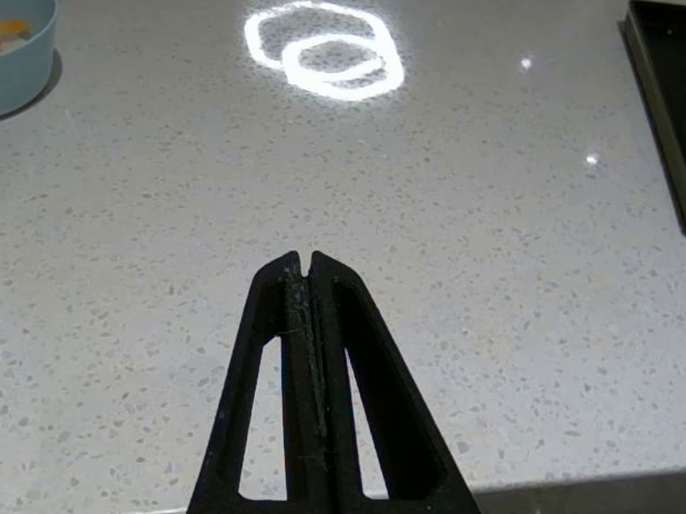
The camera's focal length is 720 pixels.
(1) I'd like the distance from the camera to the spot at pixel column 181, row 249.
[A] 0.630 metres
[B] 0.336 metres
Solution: [B]
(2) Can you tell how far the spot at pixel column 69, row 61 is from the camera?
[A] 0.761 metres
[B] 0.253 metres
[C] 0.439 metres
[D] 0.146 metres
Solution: [C]
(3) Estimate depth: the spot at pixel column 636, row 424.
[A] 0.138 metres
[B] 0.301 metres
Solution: [B]
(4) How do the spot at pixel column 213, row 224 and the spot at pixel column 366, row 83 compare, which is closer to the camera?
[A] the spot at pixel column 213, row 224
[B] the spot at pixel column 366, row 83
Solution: [A]
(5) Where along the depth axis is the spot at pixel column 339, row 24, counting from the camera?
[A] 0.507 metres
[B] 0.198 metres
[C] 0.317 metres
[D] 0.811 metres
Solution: [A]
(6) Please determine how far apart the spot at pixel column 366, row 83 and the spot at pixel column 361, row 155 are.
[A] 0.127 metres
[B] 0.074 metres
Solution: [B]
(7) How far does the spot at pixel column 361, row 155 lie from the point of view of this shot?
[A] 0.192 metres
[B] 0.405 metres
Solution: [B]
